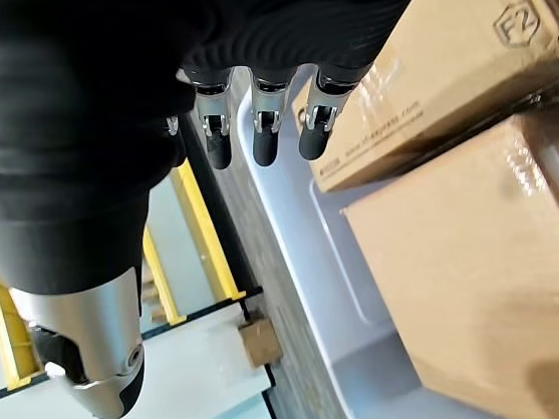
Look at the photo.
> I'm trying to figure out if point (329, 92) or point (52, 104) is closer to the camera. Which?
Of point (329, 92) and point (52, 104), the lower depth value goes to point (52, 104).
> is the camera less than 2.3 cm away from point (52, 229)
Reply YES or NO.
NO.
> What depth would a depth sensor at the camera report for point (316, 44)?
Point (316, 44) has a depth from the camera of 8.0 cm.
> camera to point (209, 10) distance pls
The distance between the camera and point (209, 10) comes out to 5.4 cm.
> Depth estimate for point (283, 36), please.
The camera sees point (283, 36) at a depth of 7.4 cm.
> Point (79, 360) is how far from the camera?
The scene depth at point (79, 360) is 6.7 cm.
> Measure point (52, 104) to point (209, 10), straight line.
The distance from point (52, 104) to point (209, 10) is 3.0 cm.
